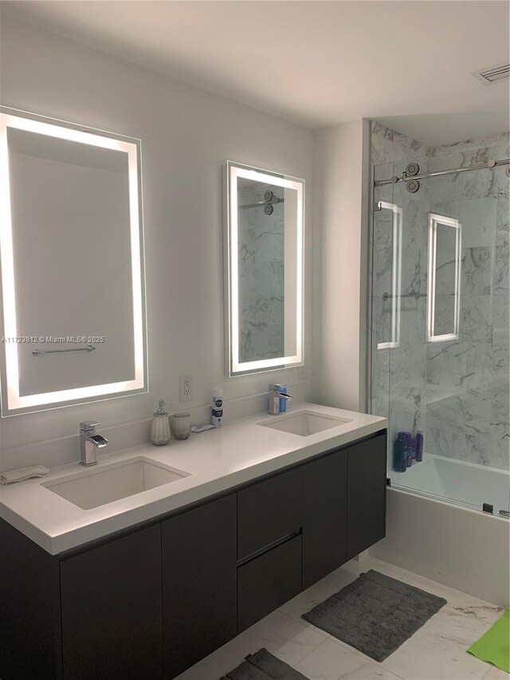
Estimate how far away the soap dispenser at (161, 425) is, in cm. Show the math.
Edge pixels: (160, 399), (160, 446)
Physical span ~ 19.7 cm
Apparent span = 446 - 399 = 47 px
Focal length ~ 530 px
Distance from the camera = focal length * physical span / apparent span = 530 * 19.7 / 47 = 222.1 cm
